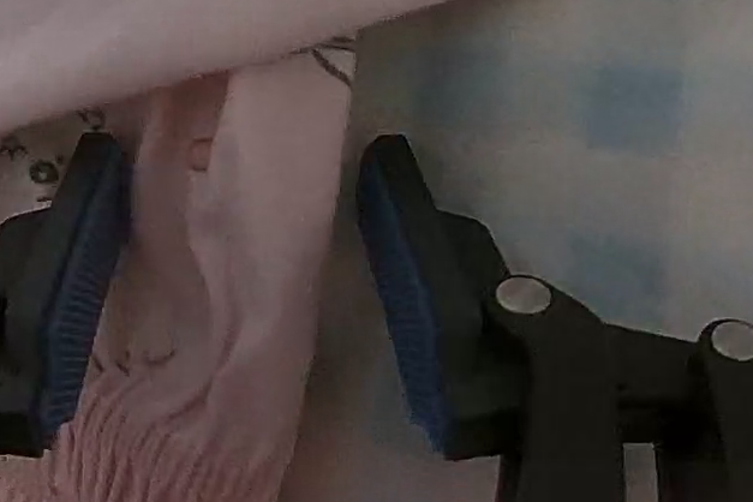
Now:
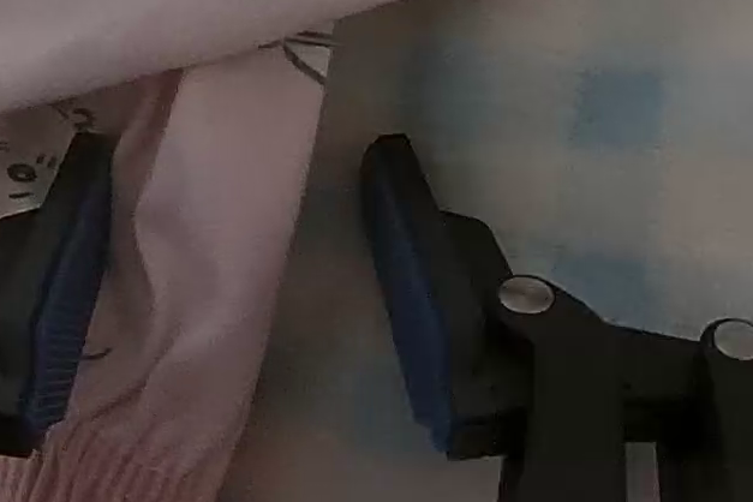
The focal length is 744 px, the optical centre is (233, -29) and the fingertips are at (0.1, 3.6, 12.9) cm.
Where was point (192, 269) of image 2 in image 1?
[246, 270]
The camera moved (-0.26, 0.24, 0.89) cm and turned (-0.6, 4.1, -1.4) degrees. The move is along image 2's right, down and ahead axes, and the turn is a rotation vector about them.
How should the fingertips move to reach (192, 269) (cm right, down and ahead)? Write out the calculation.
Same point in image 1: (246, 270)
Lens distortion: too large to triangulate
Depth ≈ 9.6 cm
Right of the camera ≈ -0.5 cm
Down from the camera ≈ 4.1 cm
From the fingertips = (right, down, depth) − fingertips = (-0.5, 4.1, 9.6) − (0.1, 3.6, 12.9) = (-0.6, 0.5, -3.3) cm
Between the fingers? maybe
